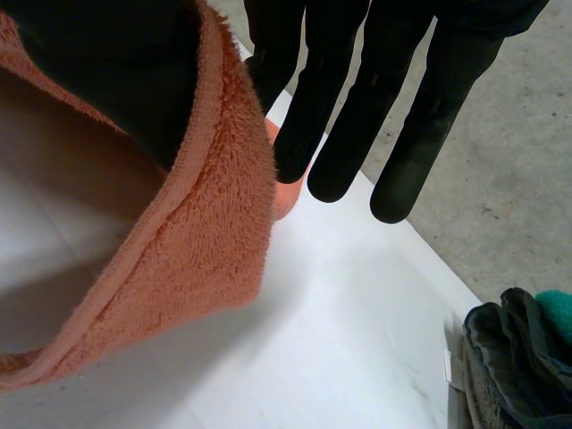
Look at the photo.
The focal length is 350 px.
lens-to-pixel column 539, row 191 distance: 53.1 cm.
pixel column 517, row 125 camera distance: 52.6 cm.
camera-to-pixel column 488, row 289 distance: 58.8 cm.
